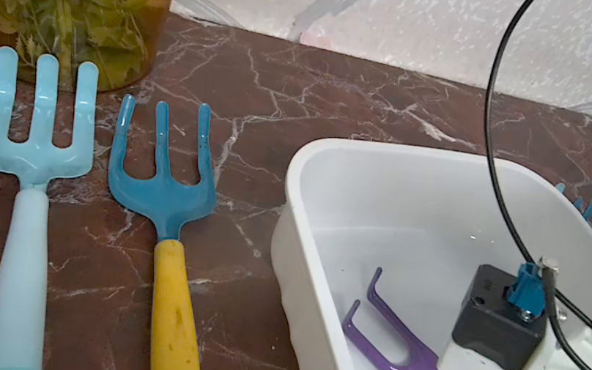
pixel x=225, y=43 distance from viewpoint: 18.6 inches
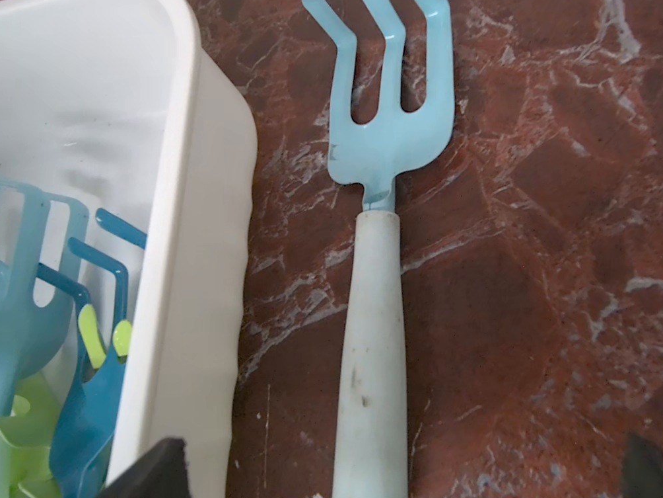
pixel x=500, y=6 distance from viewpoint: 7.5 inches
